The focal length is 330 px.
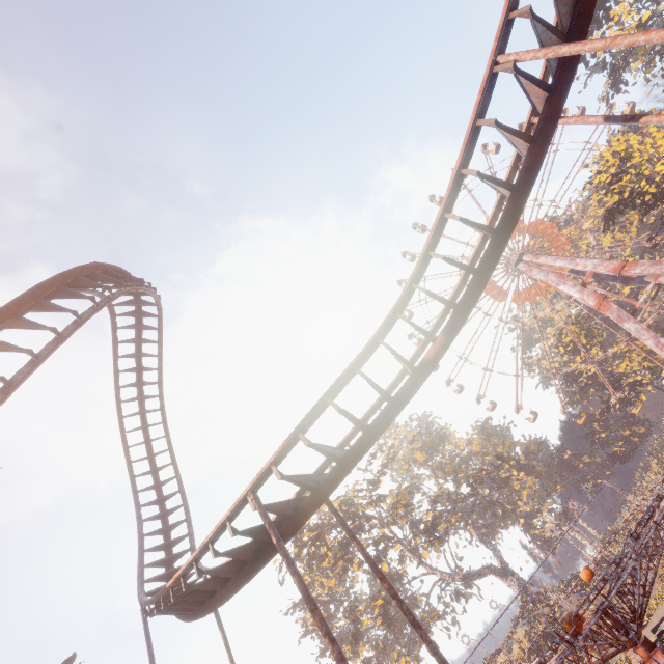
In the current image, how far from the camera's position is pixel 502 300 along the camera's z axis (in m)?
51.0

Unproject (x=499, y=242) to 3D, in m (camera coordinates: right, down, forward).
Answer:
(3.54, -1.90, 7.02)

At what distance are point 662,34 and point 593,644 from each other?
1257 cm

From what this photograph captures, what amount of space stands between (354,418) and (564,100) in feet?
24.6

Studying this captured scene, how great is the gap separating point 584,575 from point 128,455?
22.5m

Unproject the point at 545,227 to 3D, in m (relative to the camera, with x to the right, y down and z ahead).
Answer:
(29.68, -14.52, 46.22)

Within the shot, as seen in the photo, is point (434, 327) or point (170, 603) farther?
point (170, 603)

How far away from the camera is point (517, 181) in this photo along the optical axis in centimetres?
677

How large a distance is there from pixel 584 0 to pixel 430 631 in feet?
173

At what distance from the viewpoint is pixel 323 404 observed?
284 inches

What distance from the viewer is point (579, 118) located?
272 inches

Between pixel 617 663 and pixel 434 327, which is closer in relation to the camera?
pixel 434 327

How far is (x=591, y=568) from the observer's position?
13969 mm

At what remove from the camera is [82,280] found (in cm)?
1130

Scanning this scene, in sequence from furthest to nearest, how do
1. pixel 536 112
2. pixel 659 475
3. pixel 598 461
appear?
pixel 598 461
pixel 659 475
pixel 536 112

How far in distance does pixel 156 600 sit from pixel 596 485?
73.5 meters

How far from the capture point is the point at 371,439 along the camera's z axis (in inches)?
293

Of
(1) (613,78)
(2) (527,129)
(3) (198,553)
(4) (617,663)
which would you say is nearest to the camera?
(2) (527,129)

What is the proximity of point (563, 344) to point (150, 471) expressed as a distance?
57.0m

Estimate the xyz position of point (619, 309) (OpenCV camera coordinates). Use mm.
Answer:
(32303, -2503, 37250)

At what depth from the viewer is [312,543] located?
36.1 m

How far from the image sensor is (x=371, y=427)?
751 cm

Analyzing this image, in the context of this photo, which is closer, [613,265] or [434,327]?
[434,327]
